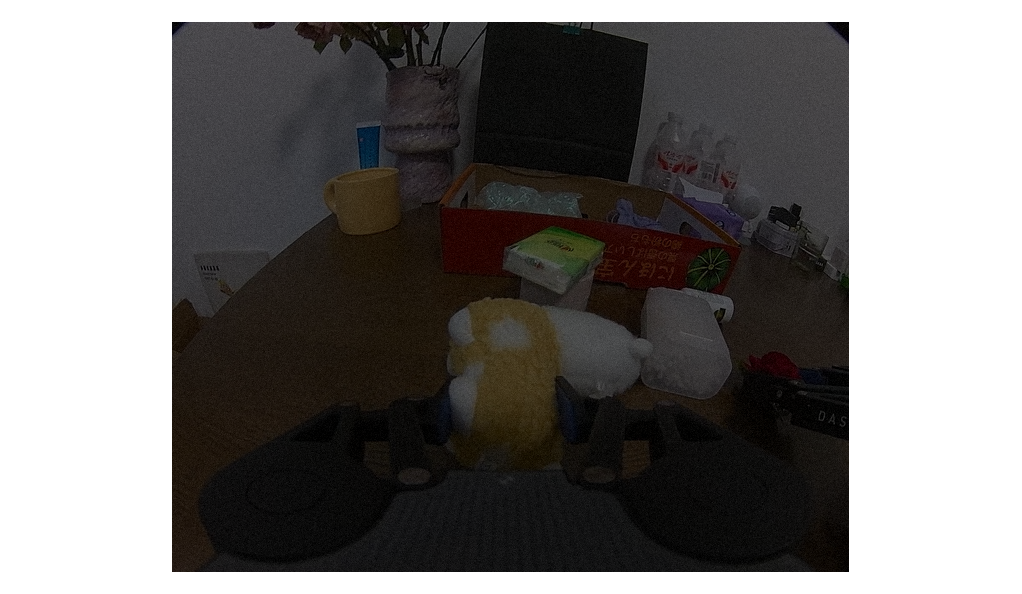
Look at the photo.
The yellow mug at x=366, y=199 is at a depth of 36.5 cm.
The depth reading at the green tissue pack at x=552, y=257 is 20.3 cm.
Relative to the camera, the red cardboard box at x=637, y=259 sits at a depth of 29.7 cm.
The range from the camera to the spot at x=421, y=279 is 30.4 cm.
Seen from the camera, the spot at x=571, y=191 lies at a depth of 47.6 cm.
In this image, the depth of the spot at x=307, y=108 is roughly 48.5 cm.
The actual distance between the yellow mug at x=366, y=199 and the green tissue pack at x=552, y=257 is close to 28.7 cm.
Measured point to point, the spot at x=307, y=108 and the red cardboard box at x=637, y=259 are 71.3 cm apart.
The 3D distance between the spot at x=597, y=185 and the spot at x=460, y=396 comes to 44.8 cm.
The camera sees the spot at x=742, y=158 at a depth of 51.8 cm.
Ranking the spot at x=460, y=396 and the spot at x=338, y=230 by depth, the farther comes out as the spot at x=338, y=230.
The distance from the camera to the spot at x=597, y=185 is 46.9 cm.
